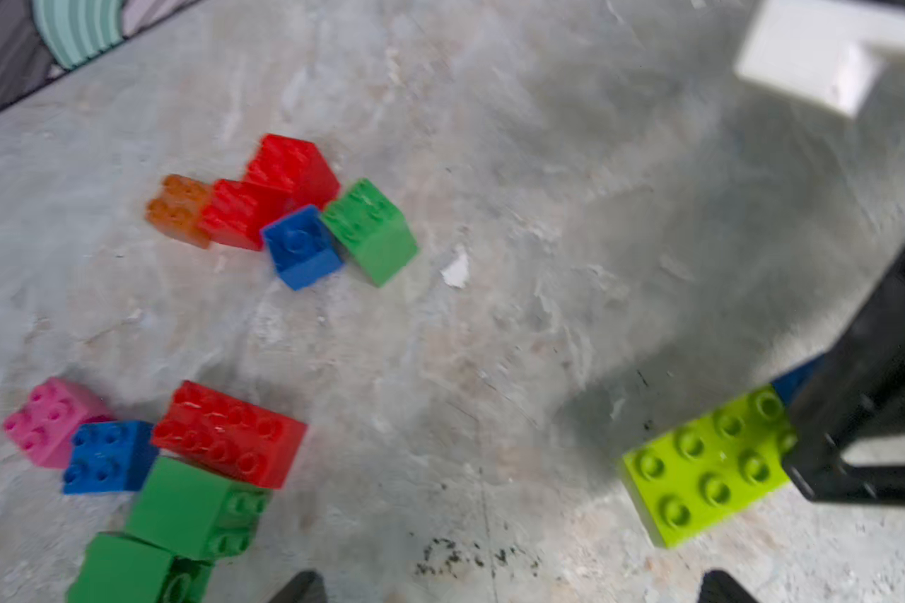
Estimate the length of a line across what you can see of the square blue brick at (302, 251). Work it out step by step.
Real span: about 3.9 cm
Endpoints: (285, 216), (316, 280)
Span in pixels = sqrt((316 - 285)^2 + (280 - 216)^2) = 71 px
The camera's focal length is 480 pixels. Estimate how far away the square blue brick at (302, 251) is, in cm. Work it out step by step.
Depth = focal length * real span / span in pixels = 480 * 3.9 / 71 = 26.4 cm
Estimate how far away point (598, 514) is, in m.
0.22
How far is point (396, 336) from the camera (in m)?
0.26
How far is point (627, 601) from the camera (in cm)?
20.9
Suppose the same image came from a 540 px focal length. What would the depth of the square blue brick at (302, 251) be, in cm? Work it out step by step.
Depth = focal length * real span / span in pixels = 540 * 3.9 / 71 = 29.7 cm
